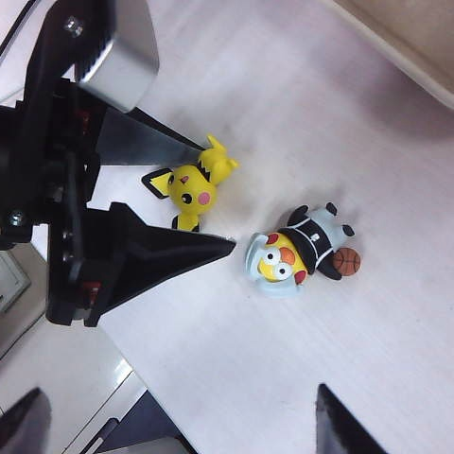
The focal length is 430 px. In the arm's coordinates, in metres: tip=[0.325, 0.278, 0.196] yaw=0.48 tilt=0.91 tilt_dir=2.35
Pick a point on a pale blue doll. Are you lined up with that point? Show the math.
Pale blue doll: at (300, 250)
Spot straight below the gripper: (316, 375)
Offset right in the picture: about 0.000 m
Offset up in the picture: about 0.064 m
Picture right, in the arm's axes = (cos(yaw), sin(yaw)) = (cos(0.48), sin(0.48)) = (0.887, 0.462)
Picture up, in the arm's axes = (-sin(yaw), cos(yaw)) = (-0.462, 0.887)
Move = offset right * picture right + offset up * picture up = 0.000 * (0.887, 0.462) + 0.064 * (-0.462, 0.887) = (-0.030, 0.057) m
Goal = tip + move = (0.325, 0.278) + (-0.030, 0.057) = (0.295, 0.335) m
Distance to move = sqrt((-0.030)^2 + 0.057^2) = 0.064 m
Lined up (within 0.02 m)? 0.064 >= 0.02, so no
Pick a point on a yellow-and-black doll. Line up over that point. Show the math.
Yellow-and-black doll: at (193, 185)
Spot straight below the gripper: (316, 375)
Offset right in the picture: about -0.063 m
Offset up in the picture: about 0.108 m
Picture right, in the arm's axes = (cos(yaw), sin(yaw)) = (cos(0.48), sin(0.48)) = (0.887, 0.462)
Picture up, in the arm's axes = (-sin(yaw), cos(yaw)) = (-0.462, 0.887)
Move = offset right * picture right + offset up * picture up = -0.063 * (0.887, 0.462) + 0.108 * (-0.462, 0.887) = (-0.106, 0.067) m
Goal = tip + move = (0.325, 0.278) + (-0.106, 0.067) = (0.219, 0.345) m
Distance to move = sqrt((-0.106)^2 + 0.067^2) = 0.125 m
Lined up already (within 0.02 m)? 0.125 >= 0.02, so no
